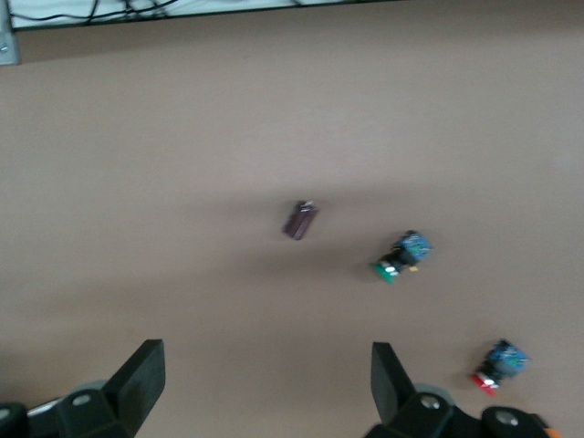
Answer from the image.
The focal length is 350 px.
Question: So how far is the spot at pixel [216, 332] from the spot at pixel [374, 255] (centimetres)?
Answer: ~26.6 centimetres

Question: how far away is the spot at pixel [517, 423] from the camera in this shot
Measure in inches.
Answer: ~3.6 inches

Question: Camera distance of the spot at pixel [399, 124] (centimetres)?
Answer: ~48.3 centimetres

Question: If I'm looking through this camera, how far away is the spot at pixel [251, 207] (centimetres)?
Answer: ~51.0 centimetres

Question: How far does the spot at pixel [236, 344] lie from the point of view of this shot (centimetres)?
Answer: ~54.2 centimetres

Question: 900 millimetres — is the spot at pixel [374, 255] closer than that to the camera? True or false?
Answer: True

